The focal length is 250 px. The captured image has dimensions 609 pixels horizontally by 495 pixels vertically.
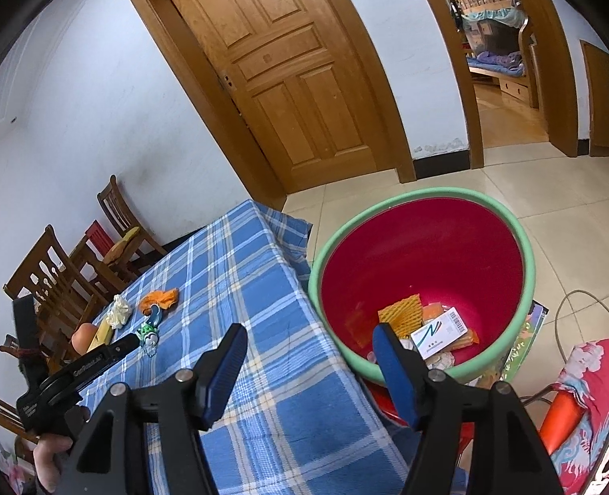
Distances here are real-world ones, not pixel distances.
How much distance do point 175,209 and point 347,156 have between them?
128.2 centimetres

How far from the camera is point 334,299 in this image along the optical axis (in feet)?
0.957

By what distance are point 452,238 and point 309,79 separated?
50.93 inches

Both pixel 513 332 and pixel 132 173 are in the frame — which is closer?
pixel 513 332

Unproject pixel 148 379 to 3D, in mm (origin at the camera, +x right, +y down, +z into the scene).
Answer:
(-197, 160, 229)

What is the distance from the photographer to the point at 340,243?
308mm

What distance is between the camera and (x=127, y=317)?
35.9 cm

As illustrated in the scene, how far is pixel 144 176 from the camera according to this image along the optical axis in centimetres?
146.6

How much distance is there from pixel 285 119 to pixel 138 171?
110.7 centimetres

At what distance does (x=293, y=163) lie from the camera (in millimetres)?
1575

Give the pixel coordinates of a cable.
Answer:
[557,315]

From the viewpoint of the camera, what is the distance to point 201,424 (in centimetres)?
5.9

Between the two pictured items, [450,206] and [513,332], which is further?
[450,206]

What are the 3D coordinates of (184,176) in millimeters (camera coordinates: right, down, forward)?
(-799, -486, 1456)

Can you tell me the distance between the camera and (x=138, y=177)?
146.9 centimetres

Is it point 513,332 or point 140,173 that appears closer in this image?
point 513,332

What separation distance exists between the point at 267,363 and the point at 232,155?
1356mm

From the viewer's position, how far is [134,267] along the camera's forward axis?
6.523 feet
